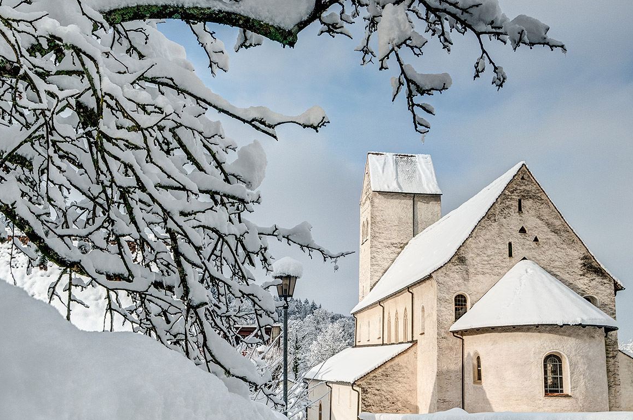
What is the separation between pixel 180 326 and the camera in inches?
138

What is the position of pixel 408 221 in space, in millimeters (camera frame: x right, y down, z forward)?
(5942, 834, 36568)

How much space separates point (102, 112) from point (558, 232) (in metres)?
24.5

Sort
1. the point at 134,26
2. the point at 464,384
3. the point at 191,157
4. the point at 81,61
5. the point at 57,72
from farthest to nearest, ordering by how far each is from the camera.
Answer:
the point at 464,384
the point at 134,26
the point at 191,157
the point at 57,72
the point at 81,61

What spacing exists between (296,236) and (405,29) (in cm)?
156

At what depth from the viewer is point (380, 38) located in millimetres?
2930

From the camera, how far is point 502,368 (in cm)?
1970

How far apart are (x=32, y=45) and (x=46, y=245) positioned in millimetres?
1075

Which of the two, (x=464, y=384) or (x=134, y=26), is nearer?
(x=134, y=26)

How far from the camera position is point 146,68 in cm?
268

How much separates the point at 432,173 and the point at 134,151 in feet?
119

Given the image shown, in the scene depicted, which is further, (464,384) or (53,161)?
(464,384)

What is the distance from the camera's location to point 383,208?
36518mm

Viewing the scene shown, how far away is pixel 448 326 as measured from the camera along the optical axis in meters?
22.6

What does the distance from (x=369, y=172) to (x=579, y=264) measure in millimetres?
16646

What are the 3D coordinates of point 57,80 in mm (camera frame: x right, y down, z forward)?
(-1423, -702, 3093)

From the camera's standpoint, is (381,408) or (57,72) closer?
(57,72)

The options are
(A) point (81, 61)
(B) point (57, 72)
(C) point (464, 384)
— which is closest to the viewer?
(A) point (81, 61)

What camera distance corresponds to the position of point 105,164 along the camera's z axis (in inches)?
105

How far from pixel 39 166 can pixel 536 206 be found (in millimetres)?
23683

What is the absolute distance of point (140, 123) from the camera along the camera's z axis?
2.50 metres

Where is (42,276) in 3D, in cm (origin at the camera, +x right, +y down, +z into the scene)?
(-378, 92, 755)

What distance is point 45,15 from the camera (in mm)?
2176
